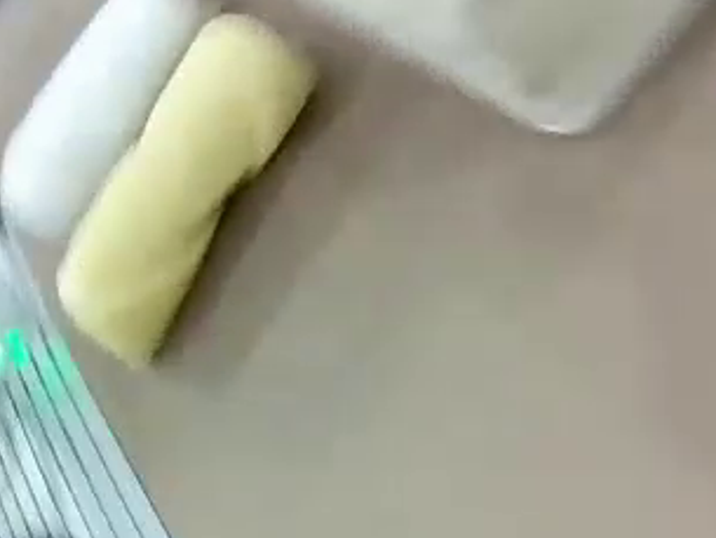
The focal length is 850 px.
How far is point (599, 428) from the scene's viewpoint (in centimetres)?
35.4

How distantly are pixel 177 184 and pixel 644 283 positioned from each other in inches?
11.19

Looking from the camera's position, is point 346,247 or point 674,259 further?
point 346,247

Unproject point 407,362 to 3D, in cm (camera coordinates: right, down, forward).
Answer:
(2.5, 4.7, 43.2)

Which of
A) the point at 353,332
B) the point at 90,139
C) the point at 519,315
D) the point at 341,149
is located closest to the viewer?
the point at 519,315

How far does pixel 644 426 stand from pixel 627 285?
6.4 centimetres

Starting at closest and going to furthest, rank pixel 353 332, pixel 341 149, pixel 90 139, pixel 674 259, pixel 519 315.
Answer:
pixel 674 259, pixel 519 315, pixel 353 332, pixel 341 149, pixel 90 139

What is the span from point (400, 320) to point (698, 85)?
0.192 metres

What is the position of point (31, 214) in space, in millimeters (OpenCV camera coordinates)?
(-256, -47, 639)

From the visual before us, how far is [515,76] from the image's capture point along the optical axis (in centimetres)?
38.2

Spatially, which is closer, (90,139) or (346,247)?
(346,247)

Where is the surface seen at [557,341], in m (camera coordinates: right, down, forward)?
(0.091, 0.032, 0.381)

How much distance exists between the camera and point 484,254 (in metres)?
0.423

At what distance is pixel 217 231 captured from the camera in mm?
566

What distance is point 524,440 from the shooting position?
374 mm

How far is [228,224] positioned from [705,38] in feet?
1.058

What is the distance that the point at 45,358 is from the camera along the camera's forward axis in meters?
0.943

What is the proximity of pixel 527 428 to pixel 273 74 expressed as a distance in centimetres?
26.2

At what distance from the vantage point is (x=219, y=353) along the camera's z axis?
526 millimetres

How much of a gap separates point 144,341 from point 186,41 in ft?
0.759

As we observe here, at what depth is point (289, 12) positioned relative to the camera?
0.596 metres

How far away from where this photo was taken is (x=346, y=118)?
519 millimetres
